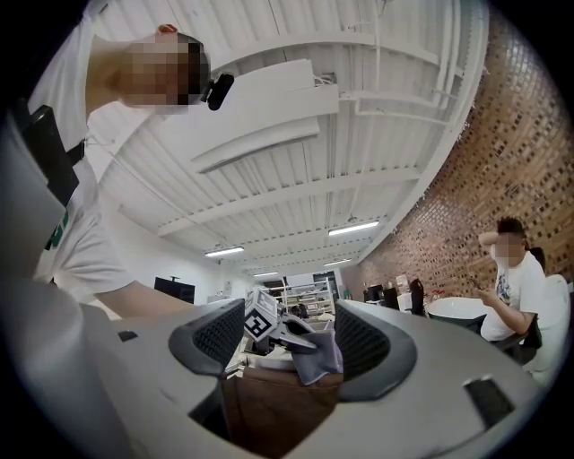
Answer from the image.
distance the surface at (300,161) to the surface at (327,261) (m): 4.41
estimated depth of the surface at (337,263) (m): 5.14
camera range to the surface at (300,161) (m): 1.77
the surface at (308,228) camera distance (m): 3.49
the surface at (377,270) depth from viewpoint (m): 4.01
